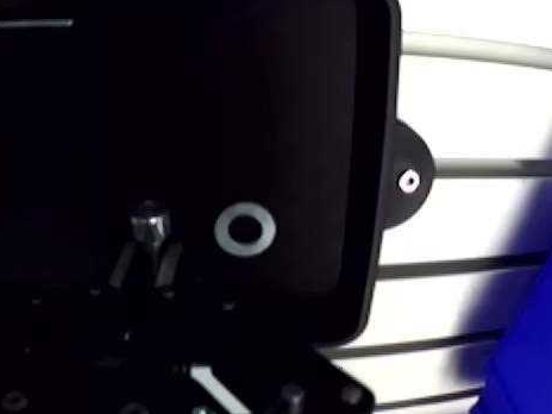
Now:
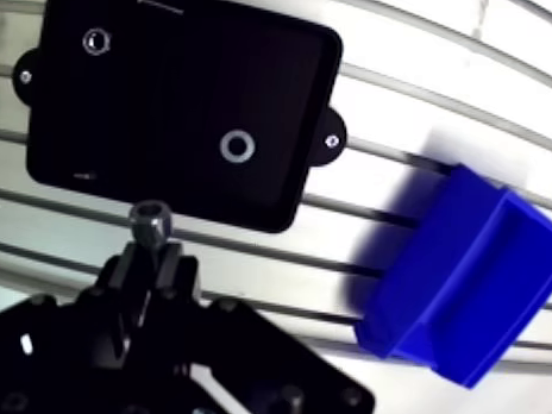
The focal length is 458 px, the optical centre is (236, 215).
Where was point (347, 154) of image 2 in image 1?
[437, 187]
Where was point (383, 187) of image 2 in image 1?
[493, 219]
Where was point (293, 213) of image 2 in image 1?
[365, 311]
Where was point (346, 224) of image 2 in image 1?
[445, 287]
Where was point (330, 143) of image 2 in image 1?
[407, 186]
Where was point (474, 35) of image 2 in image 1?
out of view
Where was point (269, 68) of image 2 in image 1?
[266, 77]
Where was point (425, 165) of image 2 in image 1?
[550, 171]
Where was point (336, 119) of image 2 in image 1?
[412, 142]
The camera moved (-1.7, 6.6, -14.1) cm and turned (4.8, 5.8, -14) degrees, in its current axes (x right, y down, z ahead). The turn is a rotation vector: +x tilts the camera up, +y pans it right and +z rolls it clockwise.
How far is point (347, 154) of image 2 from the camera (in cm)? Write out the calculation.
Same point in image 1: (437, 187)
Lens distortion: too large to triangulate
Estimated depth ≈ 32.4 cm
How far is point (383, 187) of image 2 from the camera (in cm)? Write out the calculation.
Same point in image 1: (493, 219)
Lens distortion: too large to triangulate
Estimated depth ≈ 33.4 cm
